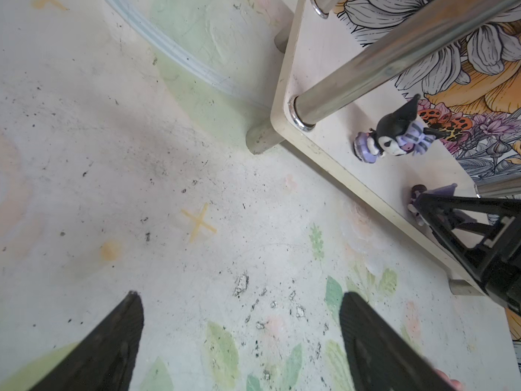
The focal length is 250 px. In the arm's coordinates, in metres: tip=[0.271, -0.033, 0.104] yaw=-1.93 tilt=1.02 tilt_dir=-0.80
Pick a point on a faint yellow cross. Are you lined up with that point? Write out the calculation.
Faint yellow cross: at (197, 219)
Going straight down, the gripper lands at: (159, 299)
Error right in the picture ≈ 0.023 m
Error up in the picture ≈ 0.052 m
Picture right, in the arm's axes = (cos(yaw), sin(yaw)) = (cos(-1.93), sin(-1.93)) = (-0.352, -0.936)
Picture up, in the arm's axes = (-sin(yaw), cos(yaw)) = (0.936, -0.352)
Move = error right × picture right + error up × picture up = 0.023 × (-0.352, -0.936) + 0.052 × (0.936, -0.352) = (0.041, -0.040) m
New position = tip + move = (0.271, -0.033) + (0.041, -0.040) = (0.312, -0.073) m
Length of the move = √(0.041² + (-0.040)²) = 0.057 m
Lined up (within 0.02 m)? 0.057 ≥ 0.02, so no
